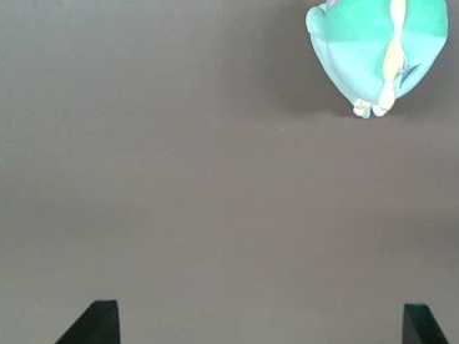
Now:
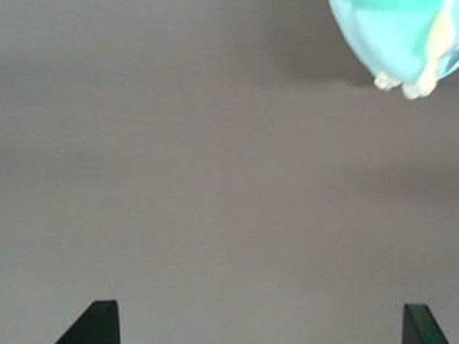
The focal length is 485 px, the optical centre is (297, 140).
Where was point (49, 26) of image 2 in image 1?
[76, 72]
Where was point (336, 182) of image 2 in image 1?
[324, 203]
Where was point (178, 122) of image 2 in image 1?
[185, 152]
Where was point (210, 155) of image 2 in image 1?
[212, 181]
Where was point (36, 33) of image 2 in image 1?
[66, 77]
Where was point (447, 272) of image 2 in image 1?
[430, 287]
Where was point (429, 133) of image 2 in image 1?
[405, 157]
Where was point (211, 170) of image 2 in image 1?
[213, 194]
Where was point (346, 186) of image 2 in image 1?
[333, 207]
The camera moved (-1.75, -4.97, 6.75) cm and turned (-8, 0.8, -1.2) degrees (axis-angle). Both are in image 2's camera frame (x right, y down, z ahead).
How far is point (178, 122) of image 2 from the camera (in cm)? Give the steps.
In image 1: (185, 152)
Lens distortion: small
Corrected for the turn = (185, 152) rotated by (8, -0.8, 1.2) degrees = (178, 82)
Disparity in y = 82 − 122 = -40 px
Pixels from centre = 82 − 140 = -58 px
Depth = (focal length × move down − pixels from centre × move ahead) / disparity = (485 × (-4.97) − (-58) × 6.75) / (-40) = (-2410.45 − (-391.5)) / (-40) = -2018.95 / (-40) = 50.5 cm
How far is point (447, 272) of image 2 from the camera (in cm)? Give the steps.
In image 1: (430, 287)
Lens distortion: small
Corrected for the turn = (430, 287) rotated by (8, -0.8, 1.2) degrees = (416, 218)
Disparity in y = 218 − 272 = -54 px
Pixels from centre = 218 − 140 = 78 px
Depth = (focal length × move down − pixels from centre × move ahead) / disparity = (485 × (-4.97) − 78 × 6.75) / (-54) = (-2410.45 − 526.5) / (-54) = -2936.95 / (-54) = 54.4 cm
